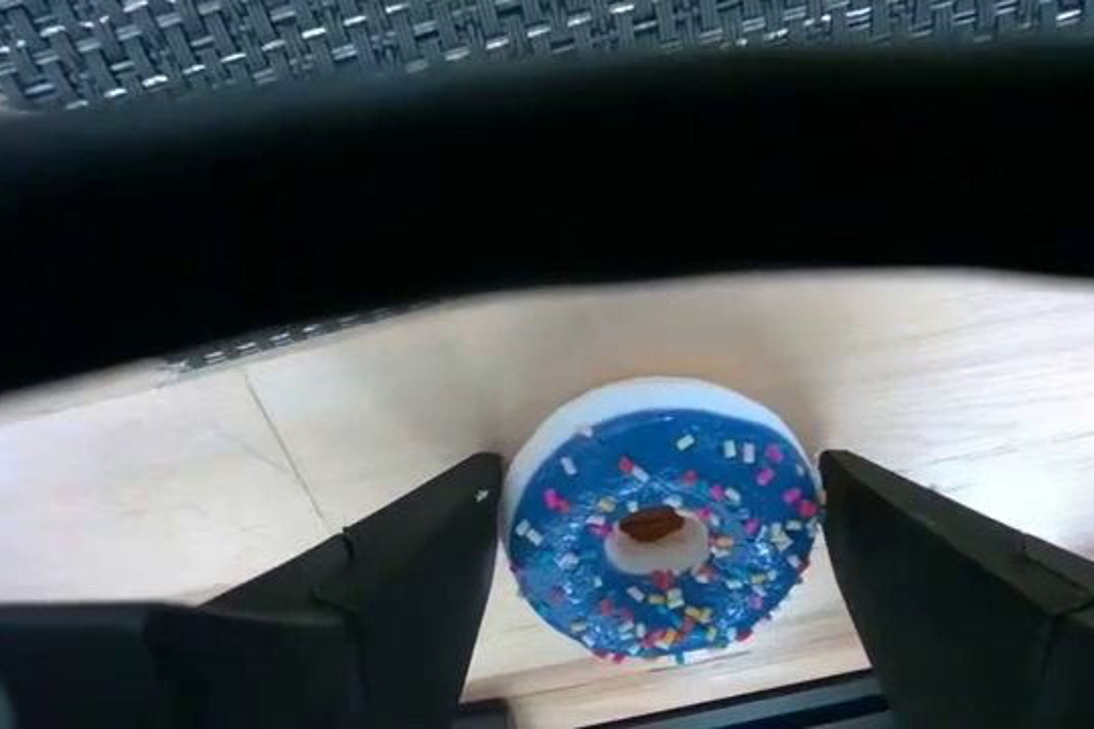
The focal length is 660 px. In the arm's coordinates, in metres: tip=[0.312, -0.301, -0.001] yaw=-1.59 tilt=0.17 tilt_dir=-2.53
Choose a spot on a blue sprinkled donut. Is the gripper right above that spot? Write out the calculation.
Blue sprinkled donut: at (663, 442)
Spot straight below the gripper: (666, 486)
Gap right in the picture ≈ -0.003 m
Gap up in the picture ≈ 0.016 m
Picture right, in the arm's axes = (cos(yaw), sin(yaw)) = (cos(-1.59), sin(-1.59)) = (-0.019, -1.000)
Picture up, in the arm's axes = (-sin(yaw), cos(yaw)) = (1.000, -0.019)
Move = gap right × picture right + gap up × picture up = -0.003 × (-0.019, -1.000) + 0.016 × (1.000, -0.019) = (0.016, 0.003) m
Goal = tip + move = (0.312, -0.301) + (0.016, 0.003) = (0.328, -0.298) m
Distance to move = √(0.016² + 0.003²) = 0.016 m
Lined up (within 0.02 m)? 0.016 < 0.02, so yes
